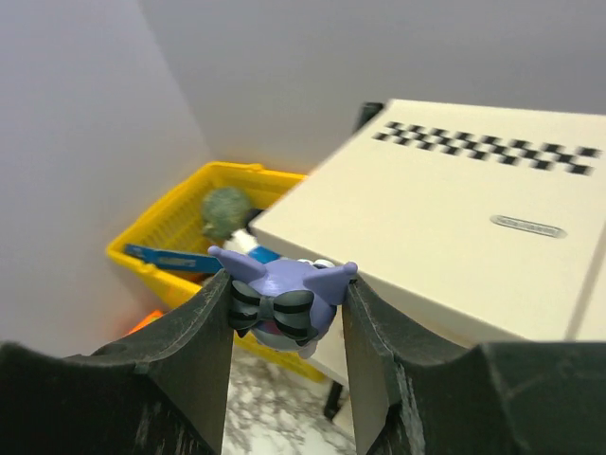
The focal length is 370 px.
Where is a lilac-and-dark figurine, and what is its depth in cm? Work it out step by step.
Pixel: (285, 299)
Endpoints: (273, 348), (283, 259)
Span in pixels = sqrt((283 - 273)^2 + (348 - 259)^2) = 90 px
Physical span ≈ 3.4 cm
Distance from the camera = focal length * physical span / span in pixels = 370 * 3.4 / 90 = 14.0 cm
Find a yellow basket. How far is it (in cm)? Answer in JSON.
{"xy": [171, 223], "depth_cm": 79.8}
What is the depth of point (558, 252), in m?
0.22
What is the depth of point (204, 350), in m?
0.09
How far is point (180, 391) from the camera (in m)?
0.07
